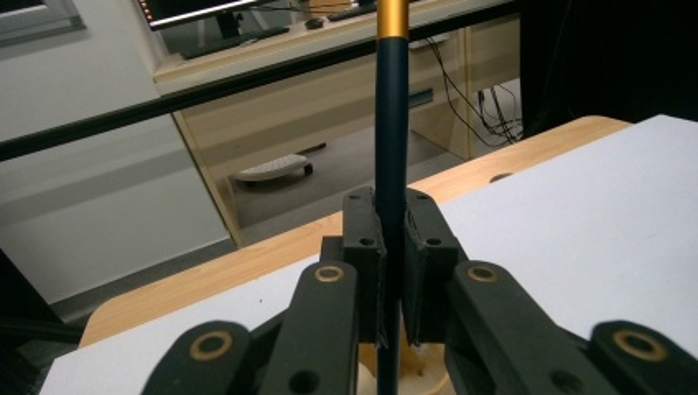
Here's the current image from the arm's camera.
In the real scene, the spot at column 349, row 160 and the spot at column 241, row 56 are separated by 0.92 m, point to point.
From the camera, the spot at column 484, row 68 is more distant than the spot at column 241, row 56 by 0.38 m.
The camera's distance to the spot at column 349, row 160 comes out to 2.02 m.
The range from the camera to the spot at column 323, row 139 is 1.49 m.
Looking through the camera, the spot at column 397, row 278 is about 0.09 m away.
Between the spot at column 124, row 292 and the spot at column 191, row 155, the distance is 0.63 m.
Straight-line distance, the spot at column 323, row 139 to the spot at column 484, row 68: 0.81 m.
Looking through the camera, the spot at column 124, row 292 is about 1.42 m away.
